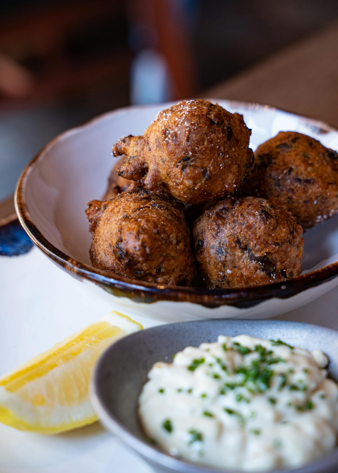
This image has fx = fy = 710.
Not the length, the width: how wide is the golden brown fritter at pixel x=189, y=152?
Best guess: 4.5 cm.

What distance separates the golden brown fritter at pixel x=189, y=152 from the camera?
About 29.8 cm from the camera.

